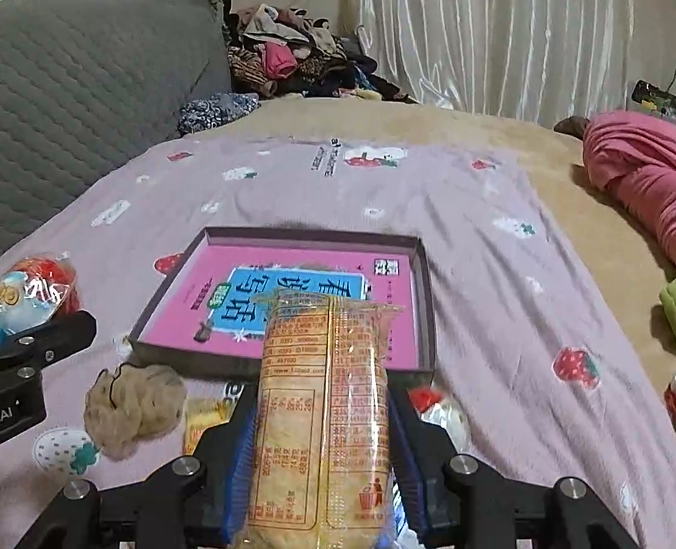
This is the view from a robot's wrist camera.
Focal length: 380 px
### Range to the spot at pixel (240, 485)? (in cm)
7.5 centimeters

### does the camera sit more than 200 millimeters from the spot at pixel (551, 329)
Yes

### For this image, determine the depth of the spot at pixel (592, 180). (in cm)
75.7 centimeters

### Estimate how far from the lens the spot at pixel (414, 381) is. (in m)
0.315 meters

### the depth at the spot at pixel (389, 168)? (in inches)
29.8 inches

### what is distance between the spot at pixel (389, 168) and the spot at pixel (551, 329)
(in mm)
491 millimeters

